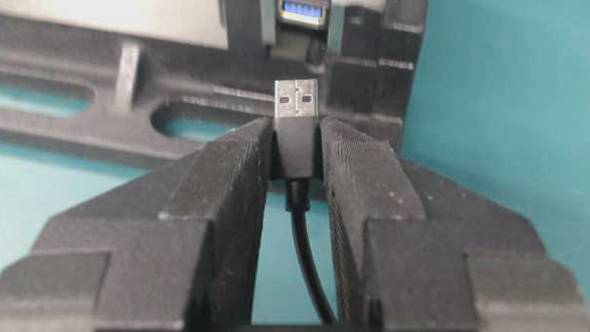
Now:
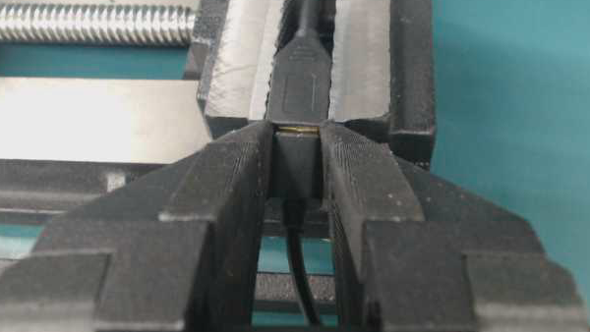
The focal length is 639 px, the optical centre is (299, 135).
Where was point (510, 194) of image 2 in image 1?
[484, 125]
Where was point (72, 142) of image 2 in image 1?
[96, 14]
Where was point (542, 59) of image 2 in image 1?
[530, 28]
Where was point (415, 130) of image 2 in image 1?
[406, 24]
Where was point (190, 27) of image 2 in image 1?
out of view
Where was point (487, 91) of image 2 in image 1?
[476, 45]
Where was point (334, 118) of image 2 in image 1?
[337, 0]
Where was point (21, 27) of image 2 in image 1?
out of view
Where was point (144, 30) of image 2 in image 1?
out of view
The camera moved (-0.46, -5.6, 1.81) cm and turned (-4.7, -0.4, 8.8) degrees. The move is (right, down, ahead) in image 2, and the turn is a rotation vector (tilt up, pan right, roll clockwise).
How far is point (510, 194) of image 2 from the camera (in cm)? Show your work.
Same point in image 1: (484, 125)
Lens distortion: small
Corrected for the turn = (484, 125) rotated by (4.7, 0.4, -8.8) degrees = (482, 44)
Disparity in y = 44 - 194 = -150 px
Pixels from centre = 44 - 135 = -91 px
Depth = (focal length * move down - pixels from centre * move ahead) / disparity = (639 * (-5.6) - (-91) * 1.81) / (-150) = (-3578.4 - (-164.71)) / (-150) = -3413.69 / (-150) = 22.8 cm
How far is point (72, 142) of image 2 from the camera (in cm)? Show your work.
Same point in image 1: (96, 14)
Lens distortion: small
Corrected for the turn = (96, 14) rotated by (4.7, 0.4, -8.8) degrees = (77, -8)
Disparity in y = -8 - 142 = -150 px
Pixels from centre = -8 - 135 = -143 px
Depth = (focal length * move down - pixels from centre * move ahead) / disparity = (639 * (-5.6) - (-143) * 1.81) / (-150) = (-3578.4 - (-258.83)) / (-150) = -3319.57 / (-150) = 22.1 cm
